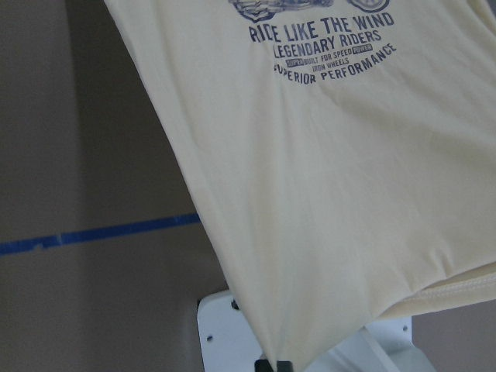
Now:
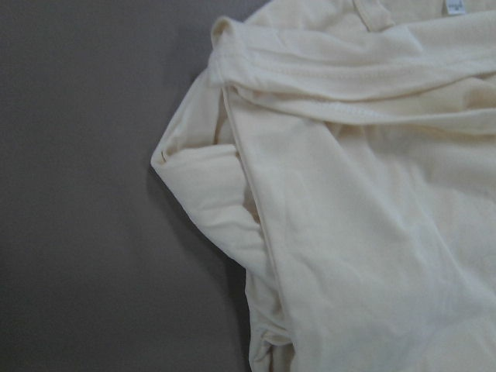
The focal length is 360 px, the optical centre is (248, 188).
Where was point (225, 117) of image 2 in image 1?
out of view
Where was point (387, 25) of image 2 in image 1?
out of view
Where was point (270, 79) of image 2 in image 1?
out of view
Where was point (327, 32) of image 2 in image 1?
out of view
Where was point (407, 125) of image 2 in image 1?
out of view
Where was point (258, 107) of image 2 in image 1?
out of view
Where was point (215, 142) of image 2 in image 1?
out of view
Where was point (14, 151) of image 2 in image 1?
out of view
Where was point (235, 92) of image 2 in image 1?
out of view
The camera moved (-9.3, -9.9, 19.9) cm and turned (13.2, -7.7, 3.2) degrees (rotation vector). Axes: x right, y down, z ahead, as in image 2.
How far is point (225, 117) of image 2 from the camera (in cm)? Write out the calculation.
In image 1: out of view, so can't triangulate
Depth by eye ≈ 18.1 cm
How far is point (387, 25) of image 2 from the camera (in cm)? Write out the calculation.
In image 1: out of view, so can't triangulate
Depth by eye ≈ 20.9 cm
